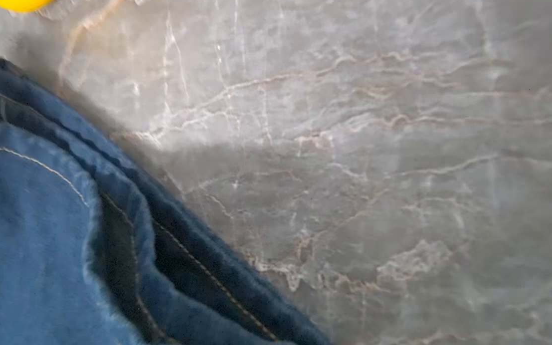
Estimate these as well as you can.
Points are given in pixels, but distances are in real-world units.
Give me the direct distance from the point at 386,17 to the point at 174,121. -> 8.9 cm
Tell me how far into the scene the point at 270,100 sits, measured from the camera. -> 13.4 cm
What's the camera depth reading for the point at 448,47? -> 11.4 cm
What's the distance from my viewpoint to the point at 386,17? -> 12.2 cm
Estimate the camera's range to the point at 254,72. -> 13.8 cm
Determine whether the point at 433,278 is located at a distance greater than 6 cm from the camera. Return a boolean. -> true
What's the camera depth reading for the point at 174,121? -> 14.9 cm
